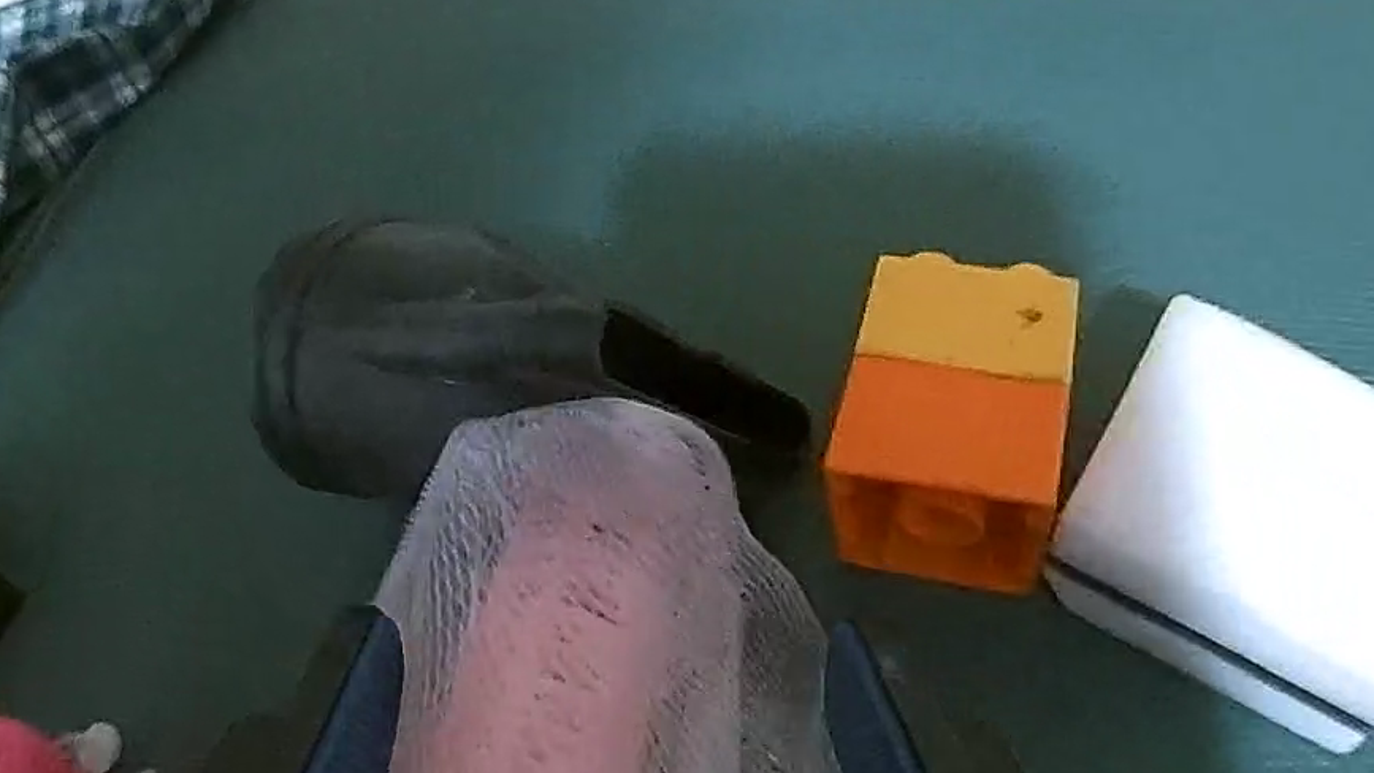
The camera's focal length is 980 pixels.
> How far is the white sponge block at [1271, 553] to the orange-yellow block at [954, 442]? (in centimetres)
4.7 centimetres.
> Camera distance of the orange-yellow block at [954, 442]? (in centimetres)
12.4 centimetres.
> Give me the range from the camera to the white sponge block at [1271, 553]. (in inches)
4.1 inches.
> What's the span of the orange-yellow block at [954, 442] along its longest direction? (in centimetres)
4.8 centimetres.
